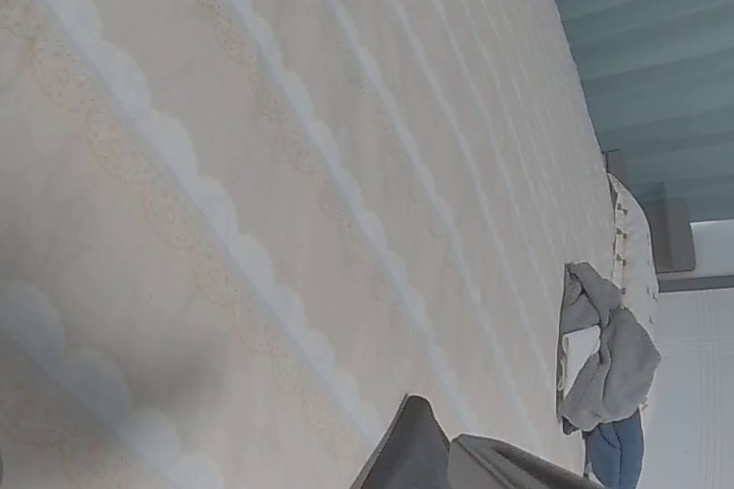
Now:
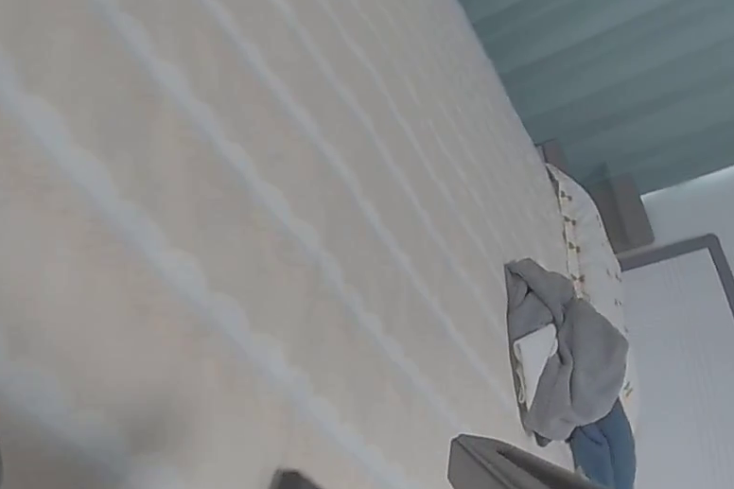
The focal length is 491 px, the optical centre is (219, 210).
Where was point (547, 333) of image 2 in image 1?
[591, 333]
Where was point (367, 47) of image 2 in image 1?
[488, 48]
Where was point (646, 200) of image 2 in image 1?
[695, 228]
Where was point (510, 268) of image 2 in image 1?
[569, 267]
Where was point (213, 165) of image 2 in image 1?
[391, 144]
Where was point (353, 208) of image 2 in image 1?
[471, 194]
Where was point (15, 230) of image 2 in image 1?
[279, 181]
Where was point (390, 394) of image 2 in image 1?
[478, 356]
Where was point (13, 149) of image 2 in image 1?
[278, 114]
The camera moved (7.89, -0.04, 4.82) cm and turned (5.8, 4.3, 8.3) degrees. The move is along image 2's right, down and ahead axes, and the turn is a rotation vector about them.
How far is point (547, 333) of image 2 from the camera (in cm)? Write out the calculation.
Same point in image 1: (591, 333)
Lens distortion: too large to triangulate
Depth by eye ≈ 52.1 cm
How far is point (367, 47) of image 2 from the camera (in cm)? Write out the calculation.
Same point in image 1: (488, 48)
Lens distortion: too large to triangulate
Depth by eye ≈ 44.9 cm
